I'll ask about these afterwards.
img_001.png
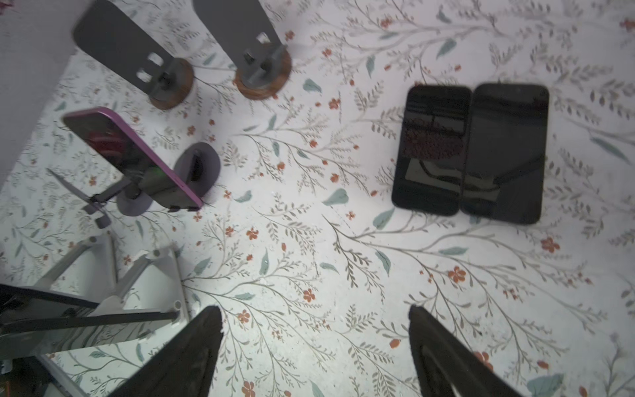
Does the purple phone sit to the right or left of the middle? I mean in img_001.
left

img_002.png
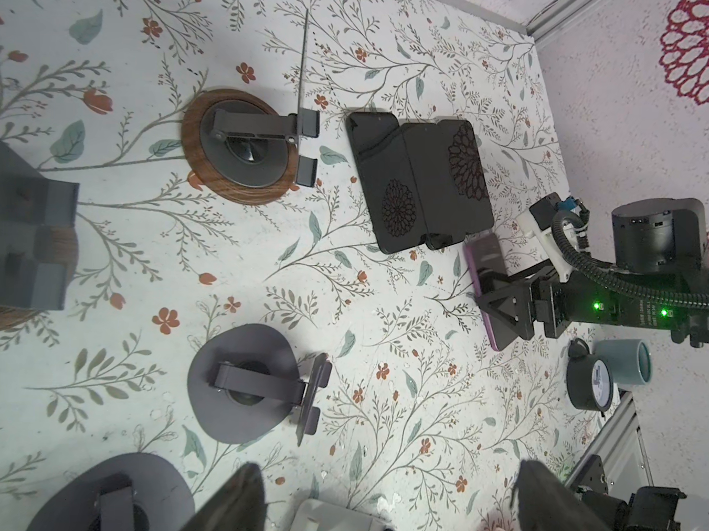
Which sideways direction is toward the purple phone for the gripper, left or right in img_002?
right

